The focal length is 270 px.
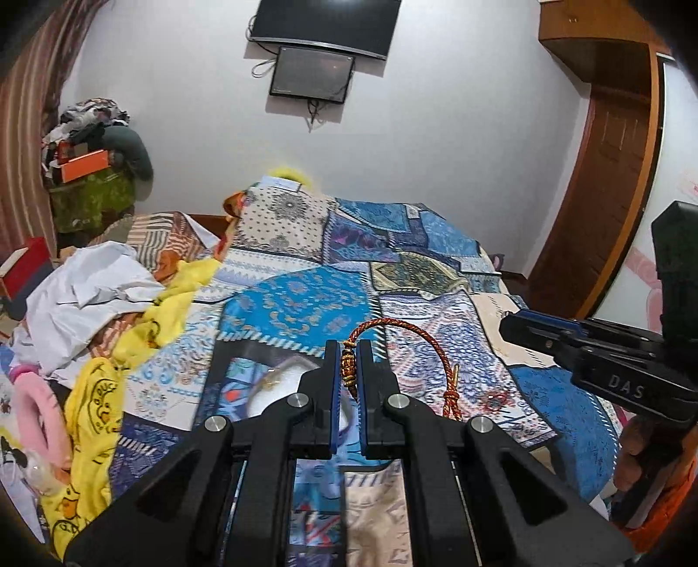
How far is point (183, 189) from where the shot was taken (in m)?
1.309

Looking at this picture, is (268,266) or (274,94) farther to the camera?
(274,94)

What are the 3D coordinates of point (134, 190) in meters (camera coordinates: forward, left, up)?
(1.190, 1.339, 0.562)

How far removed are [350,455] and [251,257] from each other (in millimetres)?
482

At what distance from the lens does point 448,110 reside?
1279 millimetres

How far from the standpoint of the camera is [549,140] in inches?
55.23

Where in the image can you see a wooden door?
[611, 175]

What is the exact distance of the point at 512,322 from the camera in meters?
0.149

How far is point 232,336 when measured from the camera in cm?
30.1

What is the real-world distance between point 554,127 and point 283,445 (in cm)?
237.7

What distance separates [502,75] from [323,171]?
1.382 m

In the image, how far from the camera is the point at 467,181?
1557 millimetres

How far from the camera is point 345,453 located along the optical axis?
8.44 inches

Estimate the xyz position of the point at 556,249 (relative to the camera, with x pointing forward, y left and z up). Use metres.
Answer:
(1.683, -1.661, 0.258)

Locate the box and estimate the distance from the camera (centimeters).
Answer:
(279, 388), 24.5 centimeters

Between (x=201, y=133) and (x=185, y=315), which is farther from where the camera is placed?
(x=201, y=133)

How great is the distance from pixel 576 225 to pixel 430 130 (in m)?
1.328

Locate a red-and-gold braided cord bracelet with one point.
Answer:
[410,336]

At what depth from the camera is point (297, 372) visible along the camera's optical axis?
266mm

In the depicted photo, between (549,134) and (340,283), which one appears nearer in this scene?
(340,283)
